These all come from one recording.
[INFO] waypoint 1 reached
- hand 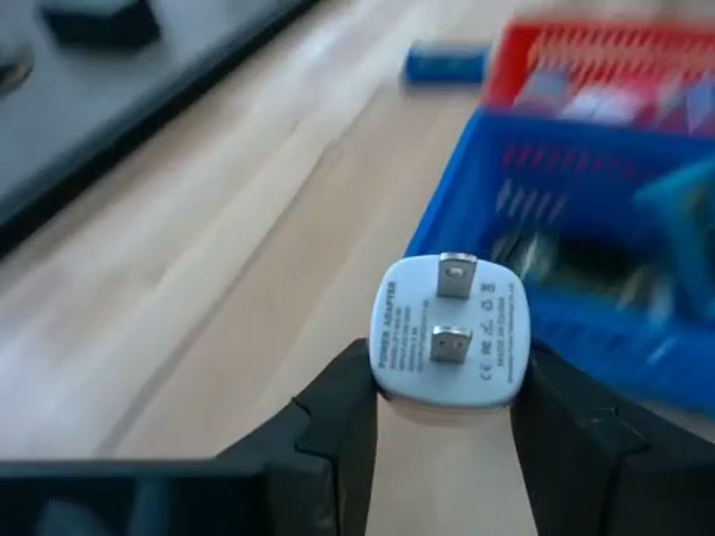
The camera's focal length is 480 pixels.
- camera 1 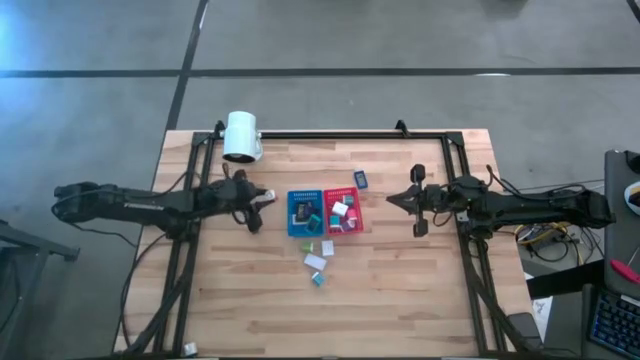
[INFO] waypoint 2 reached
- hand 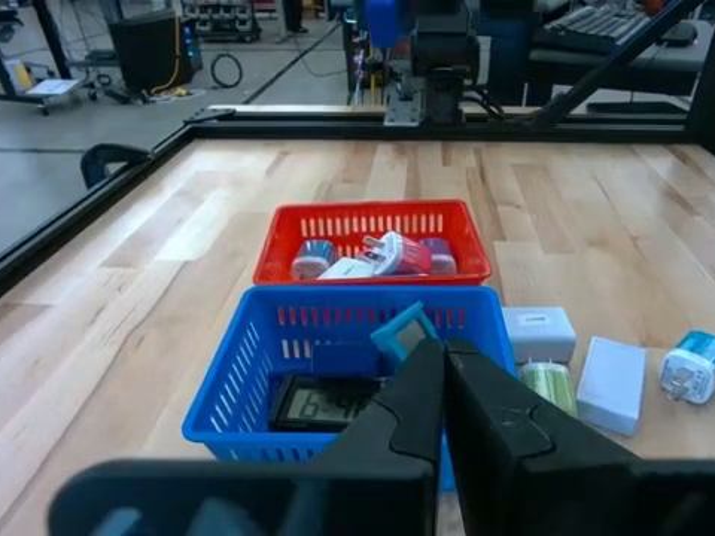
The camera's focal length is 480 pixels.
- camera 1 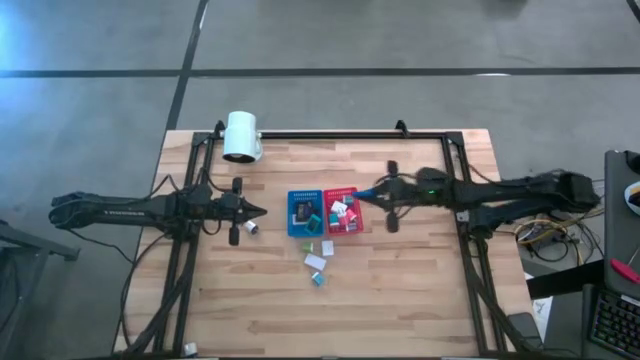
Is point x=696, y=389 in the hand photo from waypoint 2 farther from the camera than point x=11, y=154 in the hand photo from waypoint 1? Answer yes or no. No.
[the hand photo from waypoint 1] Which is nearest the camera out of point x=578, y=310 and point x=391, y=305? Point x=391, y=305.
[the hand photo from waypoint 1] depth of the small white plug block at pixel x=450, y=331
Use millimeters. 83 millimetres.
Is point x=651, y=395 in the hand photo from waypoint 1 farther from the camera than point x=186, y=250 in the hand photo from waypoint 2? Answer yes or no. No.
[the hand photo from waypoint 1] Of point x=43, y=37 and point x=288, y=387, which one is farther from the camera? Point x=43, y=37.
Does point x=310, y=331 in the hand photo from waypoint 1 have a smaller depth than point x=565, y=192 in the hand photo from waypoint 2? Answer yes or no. Yes.
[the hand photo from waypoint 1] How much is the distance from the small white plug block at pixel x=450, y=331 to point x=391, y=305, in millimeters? 14 millimetres.
